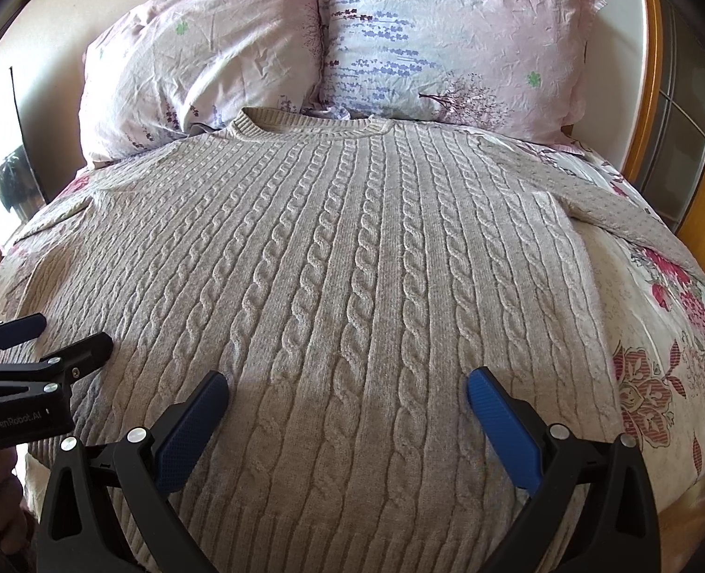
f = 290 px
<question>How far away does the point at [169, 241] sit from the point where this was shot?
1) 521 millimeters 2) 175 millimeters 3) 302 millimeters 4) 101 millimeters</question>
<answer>2</answer>
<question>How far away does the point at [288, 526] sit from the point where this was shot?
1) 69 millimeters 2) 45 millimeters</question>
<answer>1</answer>
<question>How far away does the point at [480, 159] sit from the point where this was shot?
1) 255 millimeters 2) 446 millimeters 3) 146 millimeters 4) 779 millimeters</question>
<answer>1</answer>
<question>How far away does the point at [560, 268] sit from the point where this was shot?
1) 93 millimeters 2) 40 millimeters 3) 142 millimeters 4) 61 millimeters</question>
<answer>3</answer>
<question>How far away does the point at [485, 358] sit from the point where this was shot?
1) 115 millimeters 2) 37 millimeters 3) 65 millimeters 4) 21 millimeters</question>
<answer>1</answer>
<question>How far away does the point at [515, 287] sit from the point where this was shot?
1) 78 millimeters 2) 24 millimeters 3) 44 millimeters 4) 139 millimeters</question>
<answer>4</answer>
